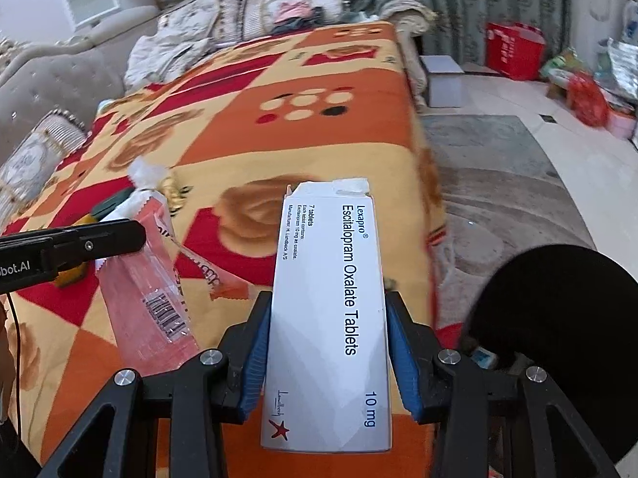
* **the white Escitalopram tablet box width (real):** 4.3 centimeters
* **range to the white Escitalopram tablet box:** 10.5 centimeters
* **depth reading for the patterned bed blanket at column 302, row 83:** 50.5 centimeters
